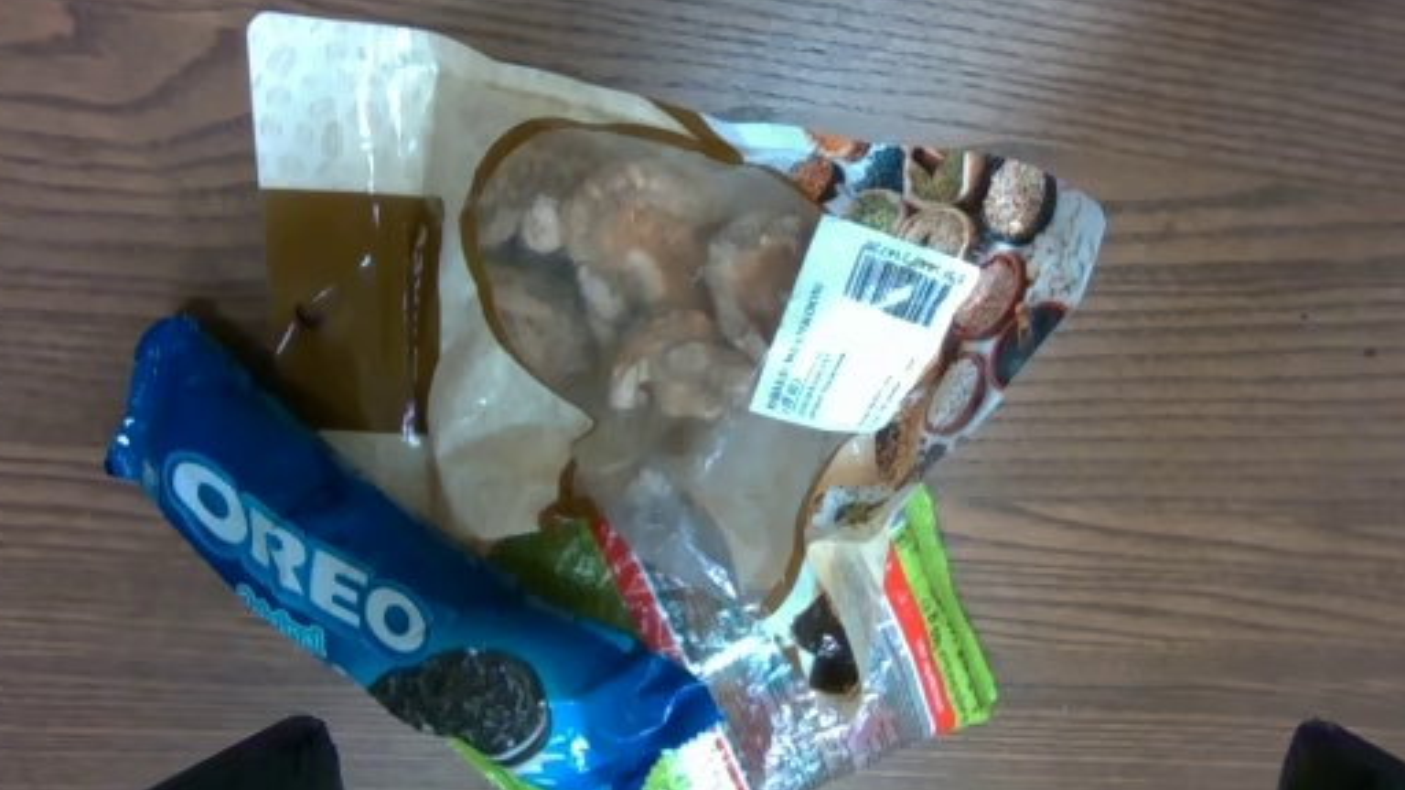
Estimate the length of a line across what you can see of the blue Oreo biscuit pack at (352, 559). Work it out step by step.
Real size ≈ 17.9 cm
Opposite edges: (128, 400), (650, 769)
Size in the image = √((650 − 128)² + (769 − 400)²) = 639 px
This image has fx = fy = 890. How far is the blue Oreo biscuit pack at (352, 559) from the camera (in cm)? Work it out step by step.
Depth = focal length × real size ÷ size in the image = 890 × 17.9 ÷ 639 = 24.9 cm
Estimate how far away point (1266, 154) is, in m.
0.29
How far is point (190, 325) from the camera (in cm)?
25.0
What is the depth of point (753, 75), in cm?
26.4
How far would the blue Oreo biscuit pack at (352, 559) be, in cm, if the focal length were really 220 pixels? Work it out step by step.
Depth = focal length × real size ÷ size in the image = 220 × 17.9 ÷ 639 = 6.2 cm
